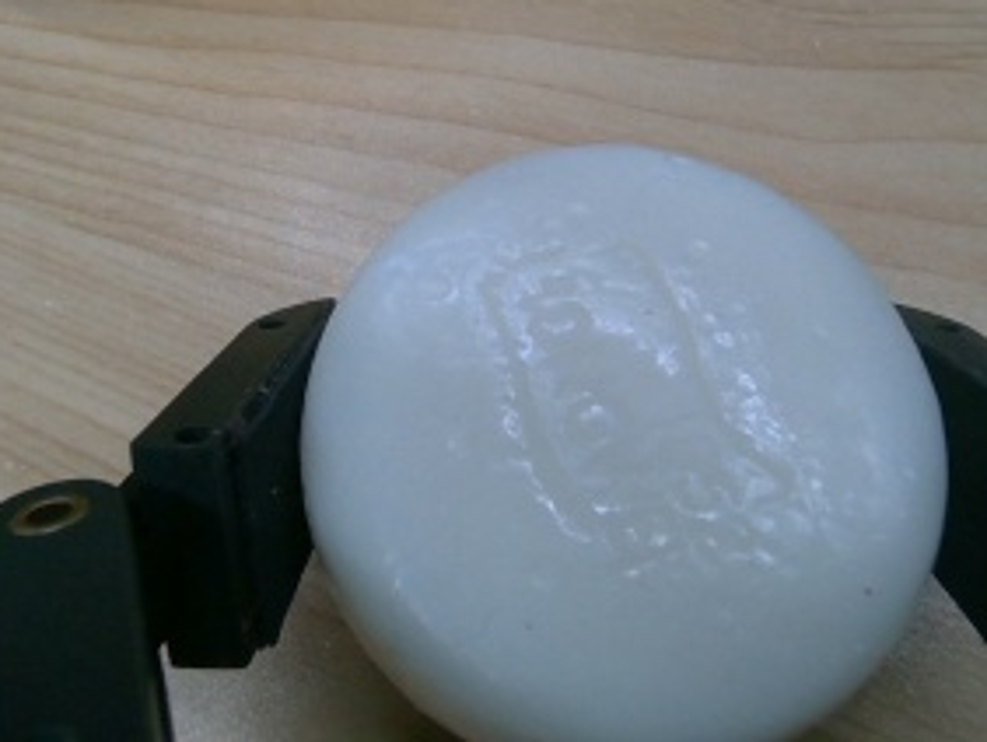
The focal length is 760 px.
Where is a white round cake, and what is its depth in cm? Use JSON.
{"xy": [624, 484], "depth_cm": 5.9}
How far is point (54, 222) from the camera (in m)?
0.12
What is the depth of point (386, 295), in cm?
6.9
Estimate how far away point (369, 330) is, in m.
0.07
